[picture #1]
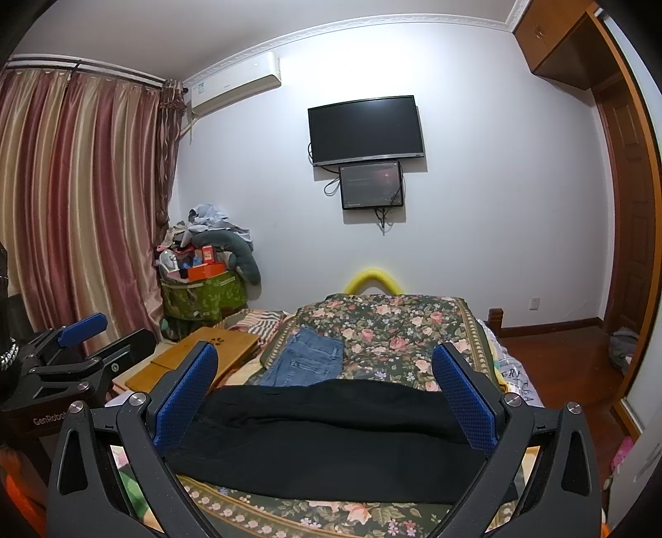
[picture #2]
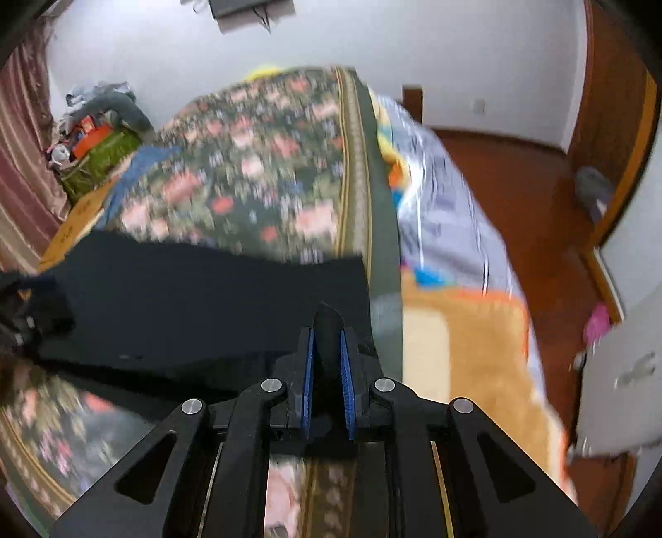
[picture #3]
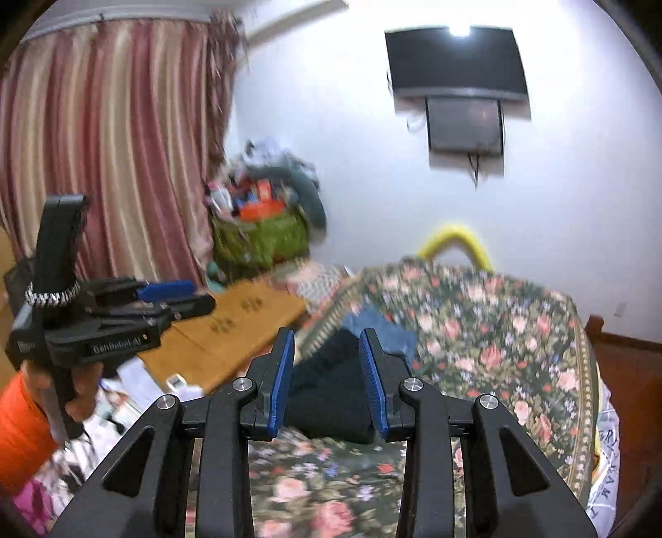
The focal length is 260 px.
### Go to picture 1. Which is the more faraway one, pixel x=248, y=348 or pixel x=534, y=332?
pixel x=534, y=332

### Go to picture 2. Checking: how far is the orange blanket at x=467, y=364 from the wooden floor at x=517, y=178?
approx. 1.47 metres

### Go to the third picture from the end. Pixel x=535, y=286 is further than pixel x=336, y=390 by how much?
approx. 0.87 metres

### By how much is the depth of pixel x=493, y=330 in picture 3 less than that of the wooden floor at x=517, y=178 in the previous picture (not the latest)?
0.55 metres

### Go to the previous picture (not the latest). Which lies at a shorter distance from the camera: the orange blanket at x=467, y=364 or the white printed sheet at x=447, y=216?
the orange blanket

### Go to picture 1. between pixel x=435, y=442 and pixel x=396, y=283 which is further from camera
pixel x=396, y=283

